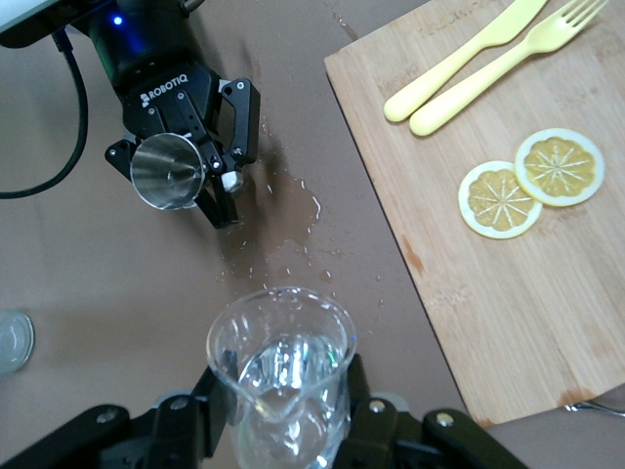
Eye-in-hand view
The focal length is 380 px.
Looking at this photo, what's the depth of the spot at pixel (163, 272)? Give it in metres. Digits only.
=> 0.382
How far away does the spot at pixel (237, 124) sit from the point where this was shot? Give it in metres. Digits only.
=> 0.276
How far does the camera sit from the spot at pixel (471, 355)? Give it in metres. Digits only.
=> 0.273
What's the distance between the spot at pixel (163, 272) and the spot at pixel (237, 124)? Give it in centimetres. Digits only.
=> 18.6
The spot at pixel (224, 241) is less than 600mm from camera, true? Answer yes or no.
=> Yes
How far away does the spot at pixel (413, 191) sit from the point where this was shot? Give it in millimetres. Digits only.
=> 301
